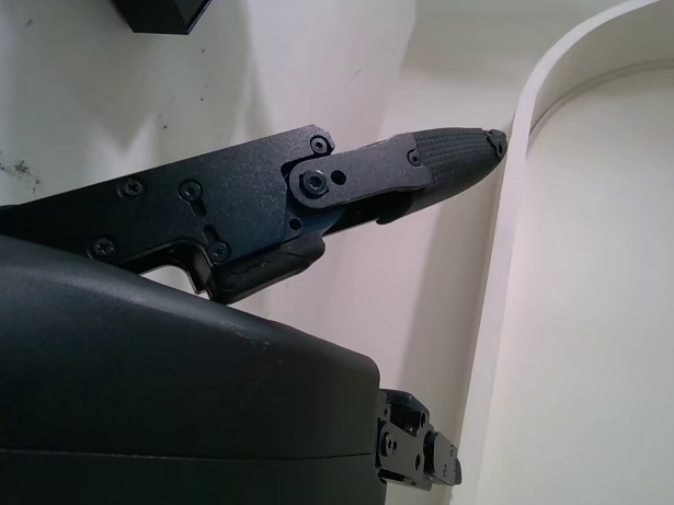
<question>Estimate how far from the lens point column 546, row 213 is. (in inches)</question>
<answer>37.8 in.</answer>
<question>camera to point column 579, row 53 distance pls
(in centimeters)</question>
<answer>94.4 cm.</answer>
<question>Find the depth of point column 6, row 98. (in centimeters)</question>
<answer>18.8 cm.</answer>
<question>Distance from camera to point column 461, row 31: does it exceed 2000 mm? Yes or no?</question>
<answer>No.</answer>
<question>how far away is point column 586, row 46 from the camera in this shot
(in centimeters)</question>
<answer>94.2 cm.</answer>
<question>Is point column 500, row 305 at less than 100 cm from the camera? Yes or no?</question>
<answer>Yes.</answer>
